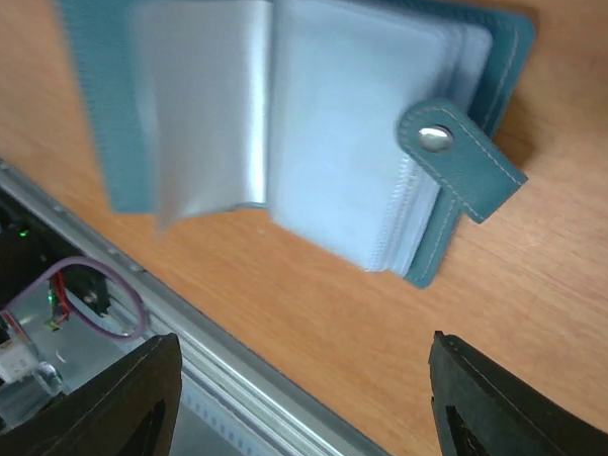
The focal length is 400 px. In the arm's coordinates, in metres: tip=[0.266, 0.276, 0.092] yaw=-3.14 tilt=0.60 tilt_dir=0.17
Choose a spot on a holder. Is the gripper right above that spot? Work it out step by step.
Holder: at (336, 138)
Where the gripper would land: (412, 226)
Gap right in the image ≈ -0.030 m
Gap up in the image ≈ 0.029 m
Image right, in the arm's axes = (cos(yaw), sin(yaw)) = (cos(-3.14), sin(-3.14)) = (-1.000, -0.002)
Image up, in the arm's axes = (-sin(yaw), cos(yaw)) = (0.002, -1.000)
Move = gap right × image right + gap up × image up = -0.030 × (-1.000, -0.002) + 0.029 × (0.002, -1.000) = (0.030, -0.029) m
Goal = tip + move = (0.266, 0.276) + (0.030, -0.029) = (0.296, 0.247) m
Length of the move = √(0.030² + (-0.029)²) = 0.042 m
Lined up (within 0.02 m)? 0.042 ≥ 0.02, so no
